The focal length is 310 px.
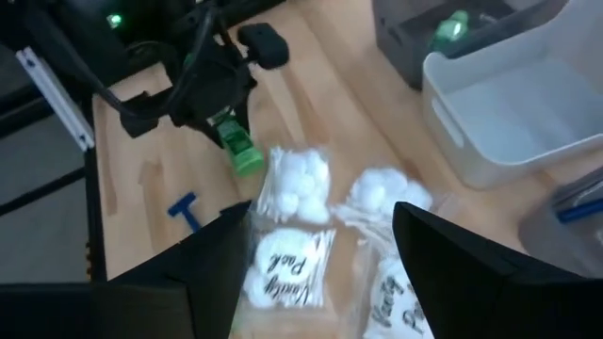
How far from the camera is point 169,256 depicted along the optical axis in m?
0.068

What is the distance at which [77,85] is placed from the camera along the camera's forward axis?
49.2 centimetres

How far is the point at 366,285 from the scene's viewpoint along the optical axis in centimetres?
29.3

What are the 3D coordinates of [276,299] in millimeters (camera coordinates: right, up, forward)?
(-22, -122, 284)

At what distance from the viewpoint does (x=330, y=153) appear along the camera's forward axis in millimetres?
375

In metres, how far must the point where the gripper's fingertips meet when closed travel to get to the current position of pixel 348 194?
0.242

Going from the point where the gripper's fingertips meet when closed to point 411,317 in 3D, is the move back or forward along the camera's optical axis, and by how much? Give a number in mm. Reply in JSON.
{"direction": "forward", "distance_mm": 154}

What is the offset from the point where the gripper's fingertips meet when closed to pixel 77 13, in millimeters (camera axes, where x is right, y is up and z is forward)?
(-151, 116, 82)

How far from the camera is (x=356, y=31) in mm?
453

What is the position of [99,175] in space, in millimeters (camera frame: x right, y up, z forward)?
(-289, -11, 439)

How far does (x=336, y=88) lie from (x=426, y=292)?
1.165 ft

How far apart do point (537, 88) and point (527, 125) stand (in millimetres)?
54

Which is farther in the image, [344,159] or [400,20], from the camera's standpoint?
[400,20]

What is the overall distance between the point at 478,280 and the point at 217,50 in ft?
0.860

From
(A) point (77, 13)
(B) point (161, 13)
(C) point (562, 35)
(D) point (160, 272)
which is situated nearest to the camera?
(D) point (160, 272)

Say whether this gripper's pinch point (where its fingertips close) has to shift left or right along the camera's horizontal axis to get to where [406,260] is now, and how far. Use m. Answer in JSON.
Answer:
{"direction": "right", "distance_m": 0.026}

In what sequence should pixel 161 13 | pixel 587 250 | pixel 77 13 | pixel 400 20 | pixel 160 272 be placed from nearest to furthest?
pixel 160 272
pixel 77 13
pixel 161 13
pixel 587 250
pixel 400 20

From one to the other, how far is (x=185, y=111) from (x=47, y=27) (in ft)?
0.367

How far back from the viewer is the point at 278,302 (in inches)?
11.19

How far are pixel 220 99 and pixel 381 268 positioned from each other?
0.218 metres

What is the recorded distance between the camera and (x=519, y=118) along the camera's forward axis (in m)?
0.343

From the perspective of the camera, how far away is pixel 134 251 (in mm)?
374

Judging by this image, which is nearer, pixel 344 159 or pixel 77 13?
pixel 77 13

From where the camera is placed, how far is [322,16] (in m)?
0.482

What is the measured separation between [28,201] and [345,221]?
1895mm

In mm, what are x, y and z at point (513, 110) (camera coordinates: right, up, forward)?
(244, 66, 347)

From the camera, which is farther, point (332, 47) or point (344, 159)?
point (332, 47)
